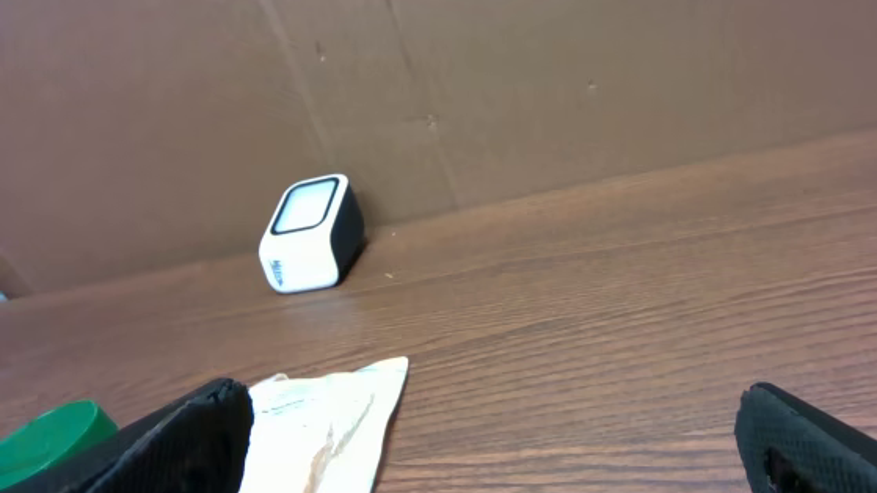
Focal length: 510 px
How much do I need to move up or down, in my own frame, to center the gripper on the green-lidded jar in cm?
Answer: down: 16.6 cm
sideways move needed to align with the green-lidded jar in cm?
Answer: left: 25.4 cm
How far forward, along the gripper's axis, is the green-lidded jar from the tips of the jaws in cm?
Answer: 15.0 cm
